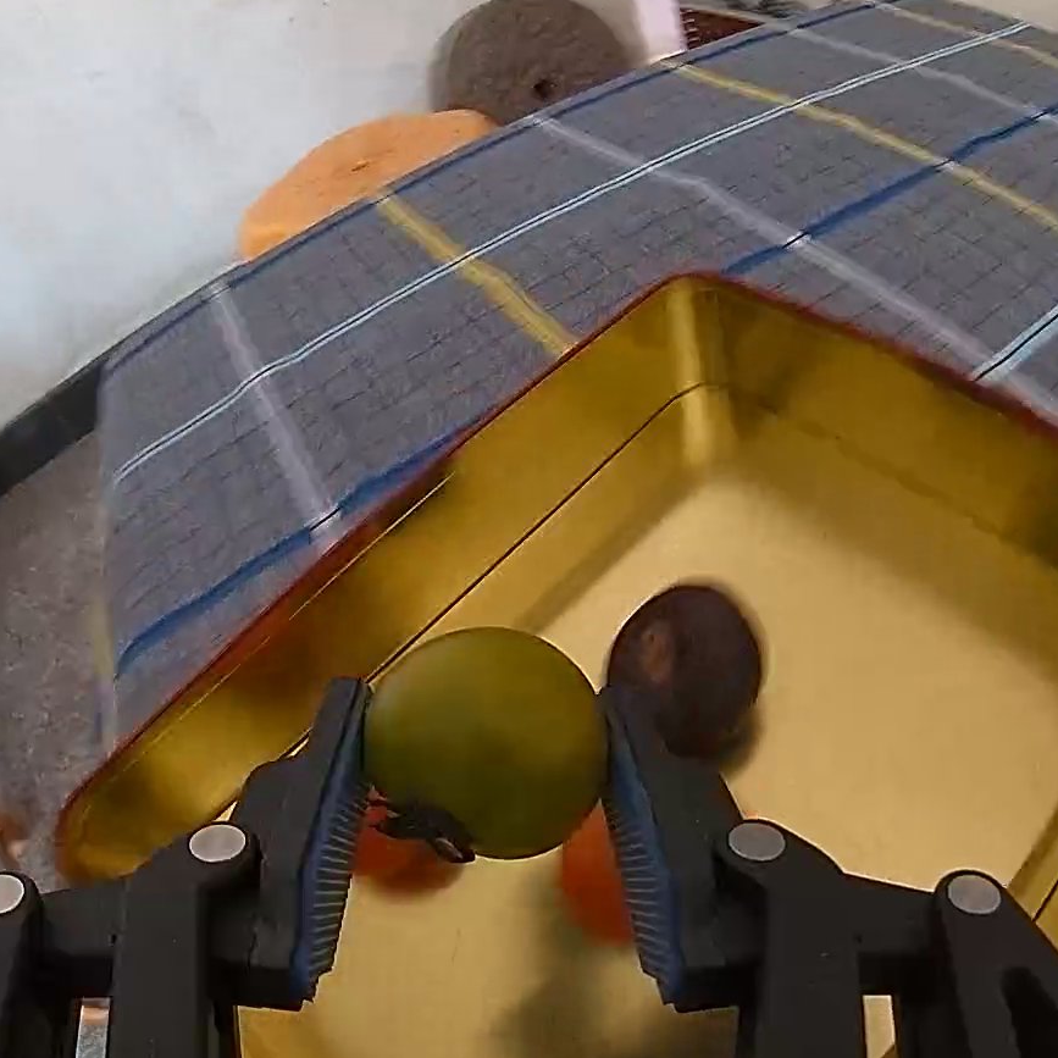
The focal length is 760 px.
Interpolating halfway from the dark brown wrinkled fruit seen at [683, 649] toward the green fruit seen at [487, 726], is the new point to the left or right of where you started? Answer in JSON. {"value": "left"}
Which side of the dark brown wrinkled fruit seen at [683, 649], left or right in the image, would need padding to protect it from a sideways knock against the green fruit seen at [487, 726]? Answer in JSON. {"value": "left"}
If a portrait-mode effect kept the foreground crisp and blurred the background, which of the green fruit seen at [487, 726] or the dark brown wrinkled fruit seen at [683, 649] would end up blurrier? Answer in JSON. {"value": "the dark brown wrinkled fruit"}
In a camera coordinate system whose z axis points into the scene, would the green fruit seen at [487, 726] sit at a lower z than the dark brown wrinkled fruit seen at [683, 649]? Answer in JSON. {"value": "yes"}
